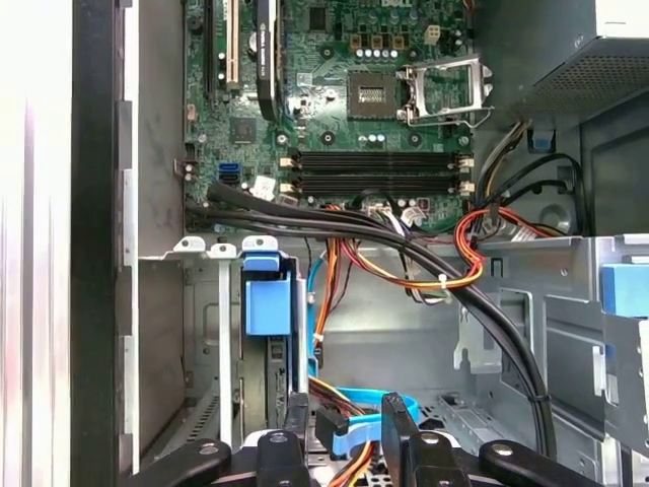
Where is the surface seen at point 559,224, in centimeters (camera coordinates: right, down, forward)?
(21.0, -2.1, 35.6)

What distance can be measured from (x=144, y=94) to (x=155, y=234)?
0.292ft

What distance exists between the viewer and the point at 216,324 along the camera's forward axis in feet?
1.128

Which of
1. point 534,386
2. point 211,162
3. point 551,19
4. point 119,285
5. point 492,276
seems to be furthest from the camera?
point 211,162

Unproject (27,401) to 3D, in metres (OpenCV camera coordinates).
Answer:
(-0.254, 0.131, 0.339)

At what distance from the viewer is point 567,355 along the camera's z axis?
22.2 centimetres

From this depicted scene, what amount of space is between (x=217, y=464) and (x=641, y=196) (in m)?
0.342

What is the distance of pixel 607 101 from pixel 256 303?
29.6 cm

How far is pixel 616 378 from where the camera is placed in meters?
0.186

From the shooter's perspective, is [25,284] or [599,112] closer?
[599,112]

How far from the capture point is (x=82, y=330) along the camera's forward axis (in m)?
0.174

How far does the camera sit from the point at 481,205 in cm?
33.2

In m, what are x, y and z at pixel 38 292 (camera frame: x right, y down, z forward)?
(-0.247, 0.038, 0.342)

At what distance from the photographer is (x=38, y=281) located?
1.121 ft

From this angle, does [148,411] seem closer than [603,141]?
Yes

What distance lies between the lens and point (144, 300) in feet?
0.824

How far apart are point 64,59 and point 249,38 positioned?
0.547 feet

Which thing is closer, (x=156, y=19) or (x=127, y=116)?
(x=127, y=116)

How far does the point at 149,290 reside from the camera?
0.260 meters

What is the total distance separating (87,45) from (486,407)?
0.358 meters

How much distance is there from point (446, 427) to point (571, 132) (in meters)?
0.280

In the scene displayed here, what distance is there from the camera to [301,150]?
33.8 cm

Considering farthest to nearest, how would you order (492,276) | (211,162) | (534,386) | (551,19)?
(211,162) → (492,276) → (551,19) → (534,386)
